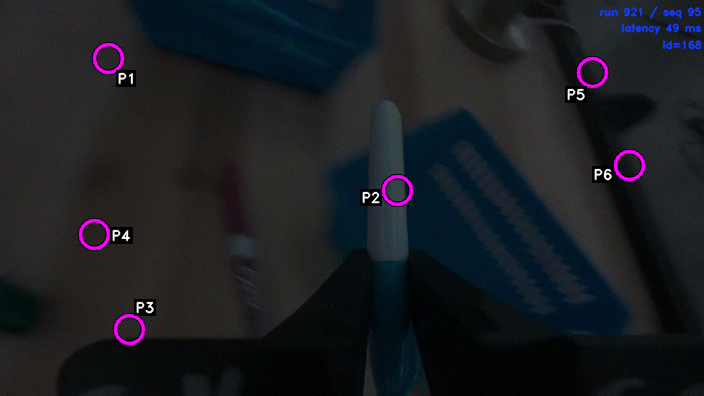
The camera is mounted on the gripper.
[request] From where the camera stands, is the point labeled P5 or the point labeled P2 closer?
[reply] The point labeled P2.
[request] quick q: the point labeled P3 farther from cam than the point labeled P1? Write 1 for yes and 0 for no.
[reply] 0
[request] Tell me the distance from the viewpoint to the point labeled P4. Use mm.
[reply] Approx. 172 mm.
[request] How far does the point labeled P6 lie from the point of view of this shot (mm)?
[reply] Approx. 331 mm.
